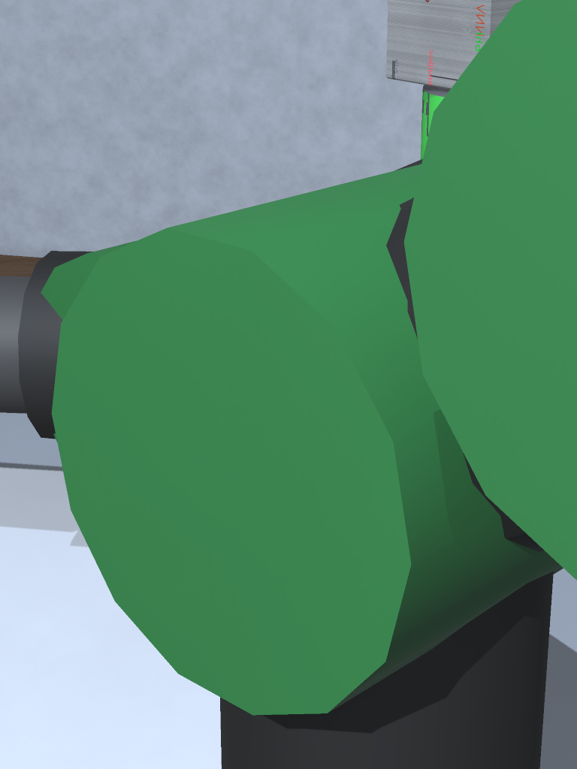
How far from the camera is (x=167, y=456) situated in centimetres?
30.4

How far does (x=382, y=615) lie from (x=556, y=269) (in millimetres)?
80

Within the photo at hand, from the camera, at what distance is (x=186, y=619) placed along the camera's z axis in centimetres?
31.4

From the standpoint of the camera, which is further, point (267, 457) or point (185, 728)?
point (185, 728)

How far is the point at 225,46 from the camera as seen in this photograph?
344.1 centimetres

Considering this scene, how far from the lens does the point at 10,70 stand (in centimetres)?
359.8

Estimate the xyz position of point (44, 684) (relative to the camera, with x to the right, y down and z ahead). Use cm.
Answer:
(-9.0, 11.1, 54.3)

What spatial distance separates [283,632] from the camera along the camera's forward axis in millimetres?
292

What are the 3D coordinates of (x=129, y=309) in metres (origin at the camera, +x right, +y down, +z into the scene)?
(-0.032, -0.015, 0.299)

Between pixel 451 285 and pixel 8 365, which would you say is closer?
pixel 451 285

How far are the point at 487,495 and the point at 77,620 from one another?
14.49 inches

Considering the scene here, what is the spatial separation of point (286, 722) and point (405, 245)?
12.9cm

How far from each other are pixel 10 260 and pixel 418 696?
3.512 m

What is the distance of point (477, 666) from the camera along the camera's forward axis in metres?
0.318

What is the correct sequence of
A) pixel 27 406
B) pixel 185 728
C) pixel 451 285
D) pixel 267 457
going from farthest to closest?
pixel 27 406 → pixel 185 728 → pixel 267 457 → pixel 451 285

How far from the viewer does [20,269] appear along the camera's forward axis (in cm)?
365.3

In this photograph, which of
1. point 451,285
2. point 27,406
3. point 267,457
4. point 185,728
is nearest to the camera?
point 451,285

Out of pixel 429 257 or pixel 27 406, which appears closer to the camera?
pixel 429 257

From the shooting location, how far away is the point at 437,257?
0.789ft

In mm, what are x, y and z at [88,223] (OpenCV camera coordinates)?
(-501, -403, 3685)

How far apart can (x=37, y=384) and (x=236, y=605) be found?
0.293 metres

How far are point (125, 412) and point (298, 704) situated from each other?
0.070m

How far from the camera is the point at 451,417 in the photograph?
24.7 centimetres
